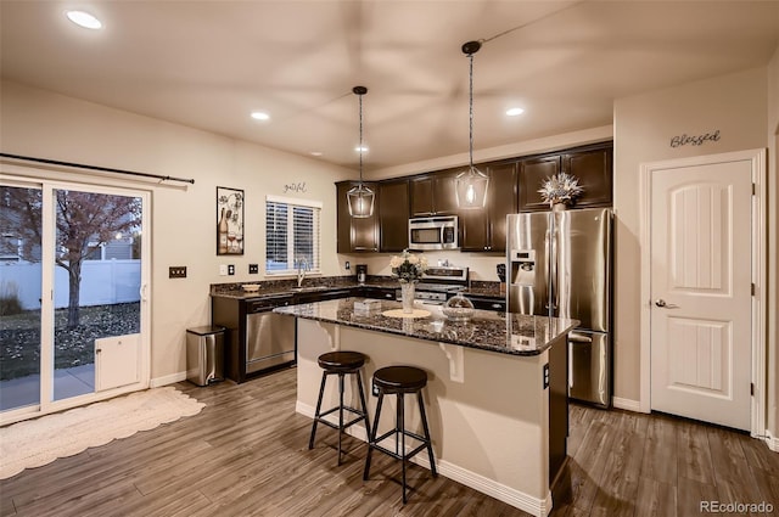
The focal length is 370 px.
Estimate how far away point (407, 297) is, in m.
2.832
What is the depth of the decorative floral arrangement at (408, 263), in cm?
278.5
